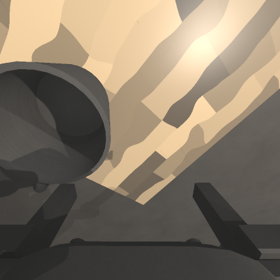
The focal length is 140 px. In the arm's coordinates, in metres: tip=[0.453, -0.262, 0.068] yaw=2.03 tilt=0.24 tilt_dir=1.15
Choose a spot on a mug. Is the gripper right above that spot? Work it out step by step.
Mug: pixel (41, 120)
Where the gripper would land: (122, 137)
Offset right in the picture: about -0.082 m
Offset up in the picture: about 0.032 m
Picture right, in the arm's axes = (cos(yaw), sin(yaw)) = (cos(2.03), sin(2.03)) = (-0.443, 0.896)
Picture up, in the arm's axes = (-sin(yaw), cos(yaw)) = (-0.896, -0.443)
Move = offset right * picture right + offset up * picture up = -0.082 * (-0.443, 0.896) + 0.032 * (-0.896, -0.443) = (0.008, -0.088) m
New position = tip + move = (0.453, -0.262) + (0.008, -0.088) = (0.461, -0.350) m
Distance to move = sqrt(0.008^2 + (-0.088)^2) = 0.088 m
Lined up (within 0.02 m)? 0.088 >= 0.02, so no
